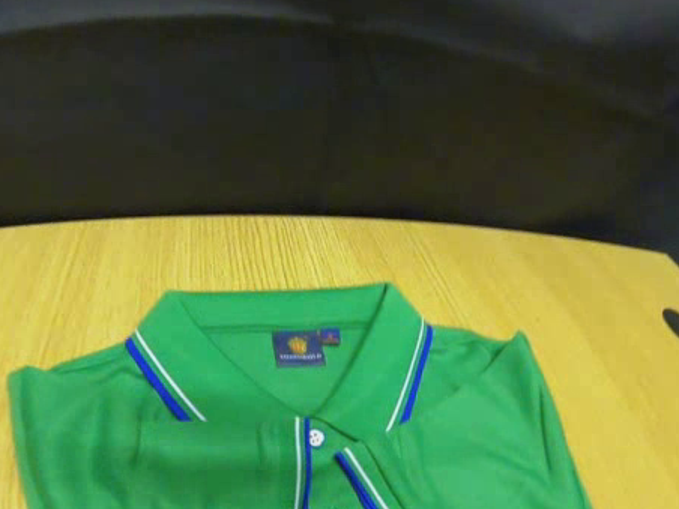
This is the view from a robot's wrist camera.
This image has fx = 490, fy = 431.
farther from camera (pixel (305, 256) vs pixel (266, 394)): pixel (305, 256)
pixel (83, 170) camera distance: 31.1 cm
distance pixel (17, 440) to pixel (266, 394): 12.8 cm
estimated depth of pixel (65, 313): 25.4 cm
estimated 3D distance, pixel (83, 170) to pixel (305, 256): 17.7 cm
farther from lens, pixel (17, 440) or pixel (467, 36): pixel (467, 36)
